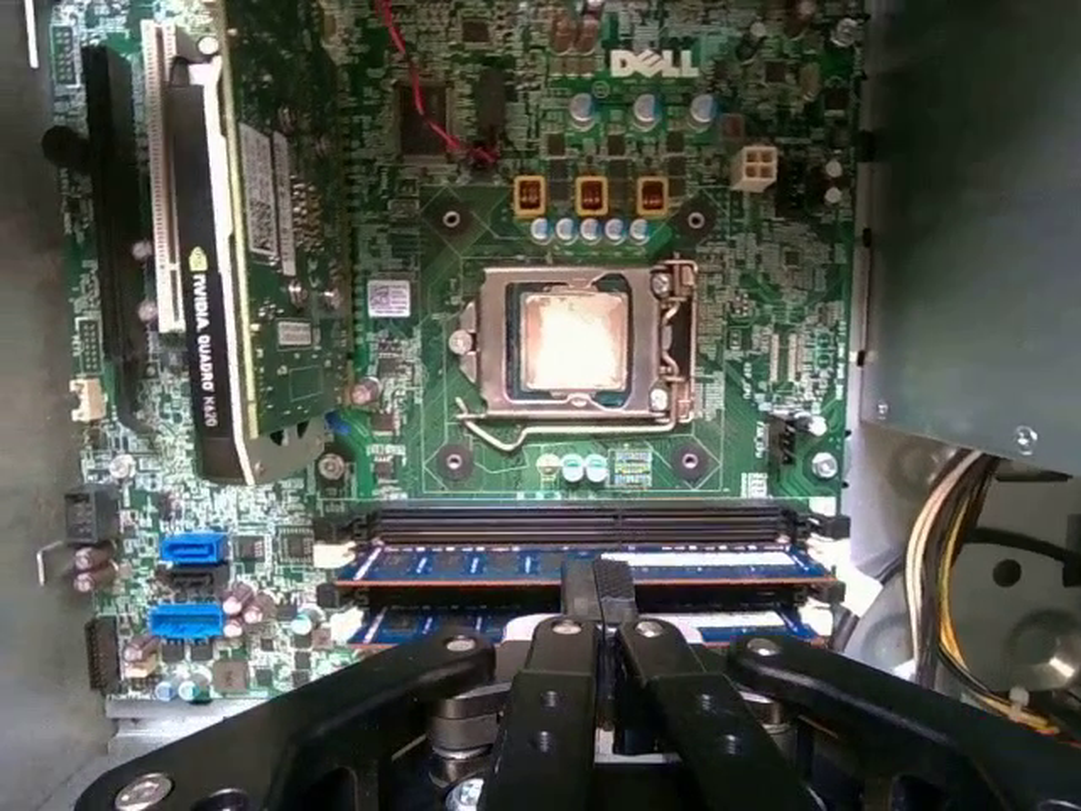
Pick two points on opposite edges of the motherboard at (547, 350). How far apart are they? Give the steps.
Real size ≈ 24.5 cm
Edges: (73, 350), (847, 350)
Size in the image = 847 − 73 = 774 px
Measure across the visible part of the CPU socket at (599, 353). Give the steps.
Real size ≈ 7.3 cm
Edges: (460, 358), (693, 350)
Size in the image = √((693 − 460)² + (358 − 350)²) = 233 px
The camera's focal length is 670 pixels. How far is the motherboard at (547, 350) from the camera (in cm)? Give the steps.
Depth = focal length × real size / size in the image = 670 × 24.5 / 774 = 21.2 cm
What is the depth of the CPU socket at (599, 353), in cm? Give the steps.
Depth = focal length × real size / size in the image = 670 × 7.3 / 233 = 21.0 cm
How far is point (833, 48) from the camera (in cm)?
20.1
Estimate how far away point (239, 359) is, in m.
0.138
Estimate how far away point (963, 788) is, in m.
0.080
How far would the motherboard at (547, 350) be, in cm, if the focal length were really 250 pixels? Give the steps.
Depth = focal length × real size / size in the image = 250 × 24.5 / 774 = 7.9 cm
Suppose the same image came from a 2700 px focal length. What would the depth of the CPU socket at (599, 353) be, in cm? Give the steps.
Depth = focal length × real size / size in the image = 2700 × 7.3 / 233 = 84.6 cm
